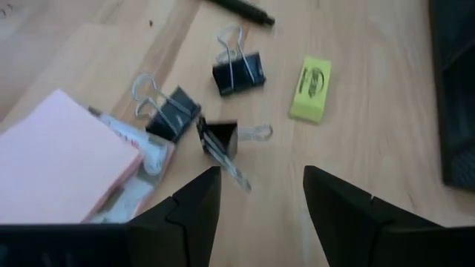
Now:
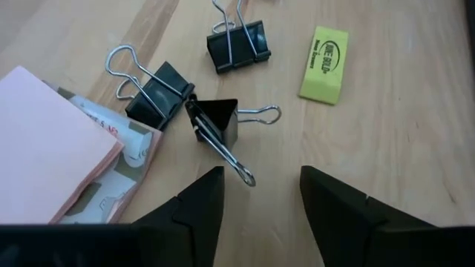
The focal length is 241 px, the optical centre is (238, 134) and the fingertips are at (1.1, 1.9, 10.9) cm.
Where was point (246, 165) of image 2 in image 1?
[244, 174]
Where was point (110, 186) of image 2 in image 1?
[132, 191]
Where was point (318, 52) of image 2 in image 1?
[305, 78]
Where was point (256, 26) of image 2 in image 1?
[253, 57]
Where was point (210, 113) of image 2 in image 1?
[215, 130]
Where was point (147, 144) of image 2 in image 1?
[163, 155]
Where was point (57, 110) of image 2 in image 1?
[89, 127]
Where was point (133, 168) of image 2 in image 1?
[151, 176]
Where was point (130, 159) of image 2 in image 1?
[149, 168]
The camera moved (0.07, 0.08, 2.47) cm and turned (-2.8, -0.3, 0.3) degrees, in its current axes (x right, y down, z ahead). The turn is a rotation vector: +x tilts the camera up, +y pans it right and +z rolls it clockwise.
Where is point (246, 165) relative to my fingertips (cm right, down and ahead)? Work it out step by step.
Match in image 1: (244, 174)
Lens distortion: small
Corrected for the turn = (244, 174) rotated by (2.8, 0.3, -0.3) degrees = (245, 162)
Disparity in y = 162 − 165 = -3 px, too small to triangulate
Depth by eye ≈ 11.7 cm
Right of the camera = (x − centre x) × depth / focal length = (246 − 238) × 11.7 / 241 = 0.4 cm
Down from the camera = (y − centre y) × depth / focal length = (165 − 134) × 11.7 / 241 = 1.5 cm
Offset = (right, down, depth) − fingertips = (0.4, 1.5, 11.7) − (1.1, 1.9, 10.9) = (-0.7, -0.4, 0.8) cm
Is that point where the fingertips would close? maybe
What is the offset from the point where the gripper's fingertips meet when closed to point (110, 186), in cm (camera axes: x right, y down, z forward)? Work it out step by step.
Match in image 1: (132, 191)
Lens distortion: small
Corrected for the turn = (132, 191) rotated by (2.8, 0.3, -0.3) degrees = (135, 179)
Disparity in x = 135 − 110 = 25 px
Pixels from centre = 135 − 238 = -103 px
Depth = (focal length × move right − pixels from centre × move ahead) / disparity = (241 × 0.07 − (-103) × 2.47) / 25 = (16.87 − (-254.41)) / 25 = 271.28 / 25 = 10.9 cm
Right of the camera = (x − centre x) × depth / focal length = (110 − 238) × 10.9 / 241 = -5.8 cm
Down from the camera = (y − centre y) × depth / focal length = (186 − 134) × 10.9 / 241 = 2.4 cm
Offset = (right, down, depth) − fingertips = (-5.8, 2.4, 10.9) − (1.1, 1.9, 10.9) = (-6.9, 0.5, 0.0) cm
Is that point where the fingertips would close? no
